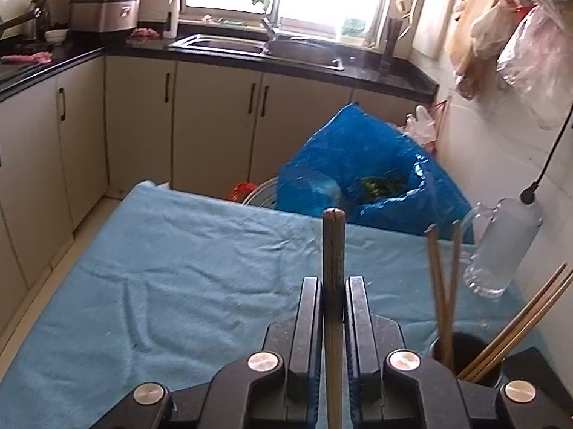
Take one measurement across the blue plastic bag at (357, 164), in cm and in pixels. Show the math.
Actual size ≈ 39.0 cm
Endpoints: (296, 153), (455, 183)
Apparent size = sqrt((455 - 296)^2 + (183 - 153)^2) = 162 px
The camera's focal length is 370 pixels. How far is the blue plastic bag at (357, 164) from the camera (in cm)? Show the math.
Distance = focal length * actual size / apparent size = 370 * 39.0 / 162 = 89.1 cm
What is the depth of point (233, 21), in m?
1.884
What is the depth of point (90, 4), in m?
1.167
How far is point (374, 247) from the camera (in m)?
0.622
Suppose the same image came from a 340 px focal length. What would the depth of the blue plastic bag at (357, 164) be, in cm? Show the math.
Distance = focal length * actual size / apparent size = 340 * 39.0 / 162 = 81.9 cm
